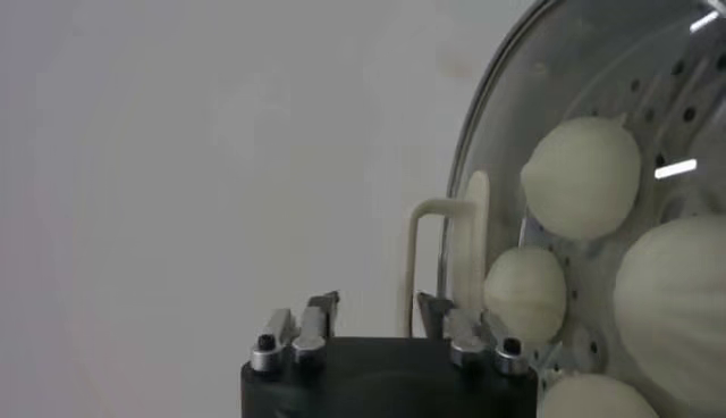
[request] What's the camera depth reading for the surface at (x=141, y=253), in millimeters?
[reply] 505
[request] How far from the camera would you say the surface at (x=684, y=126) is, in millimeters?
[reply] 192
[request] camera to the surface at (x=75, y=51) distance pls
[millimeters]
[reply] 549
[request] Can you tell how far the surface at (x=57, y=384) is from the camera, in millimeters?
[reply] 473
[request] please estimate depth for the surface at (x=154, y=297)
[millimeters]
[reply] 494
[request] Estimate the distance between the camera and the surface at (x=22, y=24). [millimeters]
[reply] 554
